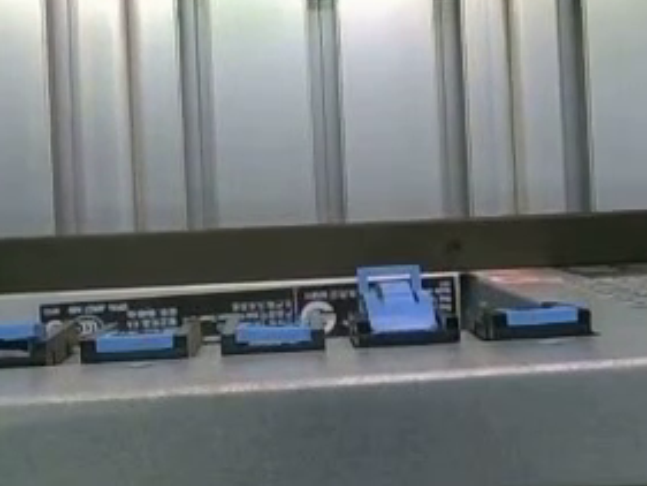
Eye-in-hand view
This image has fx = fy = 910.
I want the one farther from the camera, the surface at 61,447 or the surface at 316,26. Answer: The surface at 316,26
Of the two, the surface at 3,397 and the surface at 539,148, which one is farther back? Answer: The surface at 539,148
Find the distance between the surface at 641,408 and the camera. Measure in m. Answer: 0.116 metres
Tell me how far into the scene the surface at 459,21 sits, measured from the camera. Measure in m. Answer: 0.284 metres
Tell me if the surface at 341,443 is beyond 0.091 metres from the camera. Answer: Yes
Based on this photo, what's the distance between the surface at 341,443 and the surface at 641,408, in m? Answer: 0.039 metres
